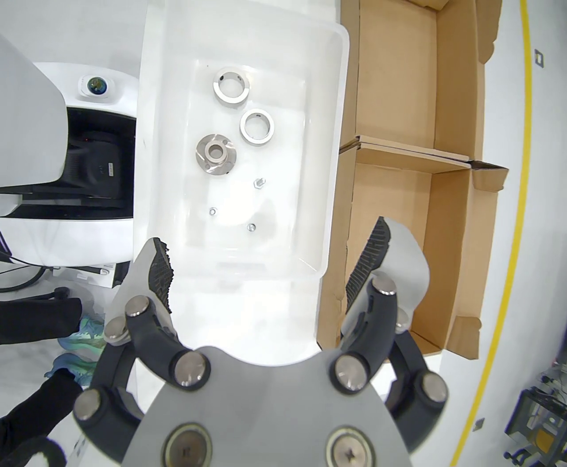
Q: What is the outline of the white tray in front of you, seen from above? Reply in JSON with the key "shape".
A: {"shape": "rectangle with rounded corners"}
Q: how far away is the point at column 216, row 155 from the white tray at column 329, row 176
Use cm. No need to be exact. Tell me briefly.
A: Roughly 15 cm in a straight line.
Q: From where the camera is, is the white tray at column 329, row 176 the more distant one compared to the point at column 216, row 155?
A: no
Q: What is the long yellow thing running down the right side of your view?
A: It is a yellow line marked on the floor.
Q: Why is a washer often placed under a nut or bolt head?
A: A washer spreads the clamping load over a wider area and helps protect the surface.
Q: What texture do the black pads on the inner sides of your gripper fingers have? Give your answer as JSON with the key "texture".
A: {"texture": "ridged"}
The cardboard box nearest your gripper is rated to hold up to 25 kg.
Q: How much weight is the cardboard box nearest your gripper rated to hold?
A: It is rated to hold up to 25 kg.
